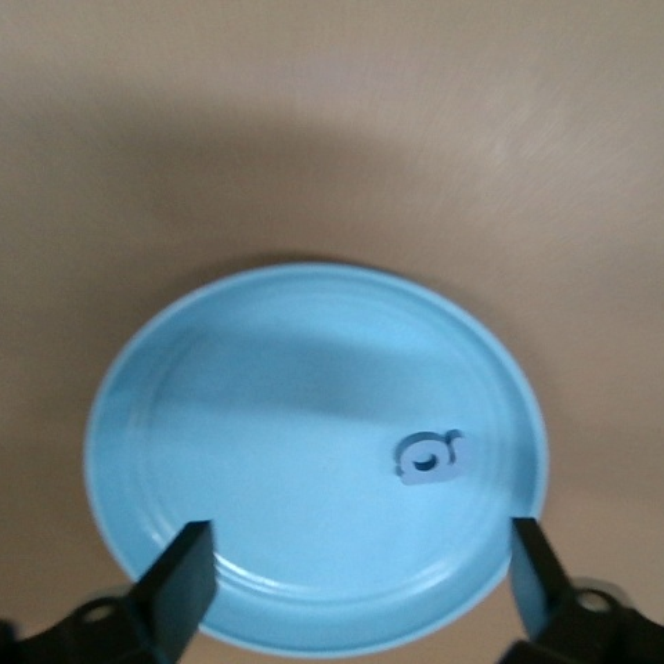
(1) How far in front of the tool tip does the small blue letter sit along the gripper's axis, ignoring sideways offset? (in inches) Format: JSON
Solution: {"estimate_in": 3.6}
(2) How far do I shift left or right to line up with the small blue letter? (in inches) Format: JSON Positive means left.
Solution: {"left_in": -1.0}
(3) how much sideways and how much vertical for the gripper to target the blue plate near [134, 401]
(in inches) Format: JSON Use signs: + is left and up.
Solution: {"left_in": 3.9, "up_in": 0.9}
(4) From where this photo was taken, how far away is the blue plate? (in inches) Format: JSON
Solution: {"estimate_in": 8.8}
